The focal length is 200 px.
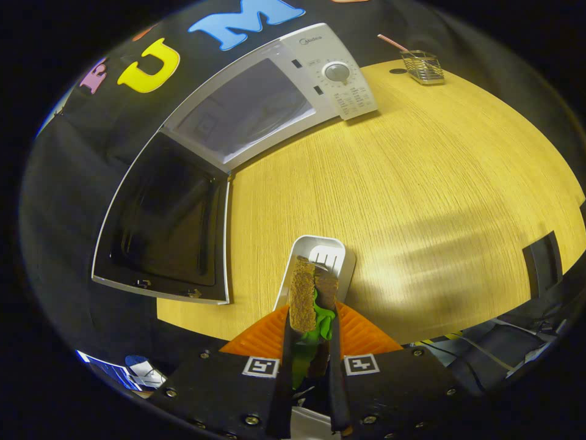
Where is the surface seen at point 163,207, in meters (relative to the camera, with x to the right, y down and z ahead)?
(-0.219, -0.026, 0.287)

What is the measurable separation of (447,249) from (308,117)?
13.84 inches

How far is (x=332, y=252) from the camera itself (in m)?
0.247

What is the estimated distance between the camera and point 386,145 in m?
0.279

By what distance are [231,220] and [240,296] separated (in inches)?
7.27

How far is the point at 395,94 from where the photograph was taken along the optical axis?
311mm

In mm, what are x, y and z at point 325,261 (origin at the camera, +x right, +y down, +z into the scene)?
(41, 61, 250)

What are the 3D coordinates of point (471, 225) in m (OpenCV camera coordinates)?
(0.214, 0.004, 0.170)

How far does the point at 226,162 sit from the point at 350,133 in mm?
298

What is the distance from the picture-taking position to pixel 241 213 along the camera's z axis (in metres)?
0.407

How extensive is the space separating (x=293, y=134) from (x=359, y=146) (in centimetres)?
15.2

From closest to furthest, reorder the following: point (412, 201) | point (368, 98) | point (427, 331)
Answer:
point (427, 331) → point (412, 201) → point (368, 98)

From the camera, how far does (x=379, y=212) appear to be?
0.249 meters

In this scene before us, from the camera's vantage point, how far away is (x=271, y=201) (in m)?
0.367

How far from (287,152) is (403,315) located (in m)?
0.391

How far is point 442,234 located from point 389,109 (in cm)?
29.7

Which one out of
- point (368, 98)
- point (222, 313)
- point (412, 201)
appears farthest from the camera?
point (222, 313)

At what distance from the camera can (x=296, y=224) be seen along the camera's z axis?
0.317 m

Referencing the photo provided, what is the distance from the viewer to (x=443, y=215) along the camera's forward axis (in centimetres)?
19.7

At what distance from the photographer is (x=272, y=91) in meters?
0.296

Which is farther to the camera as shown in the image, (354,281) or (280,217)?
(280,217)

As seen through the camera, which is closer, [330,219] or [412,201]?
[412,201]

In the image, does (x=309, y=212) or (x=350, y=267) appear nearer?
(x=350, y=267)
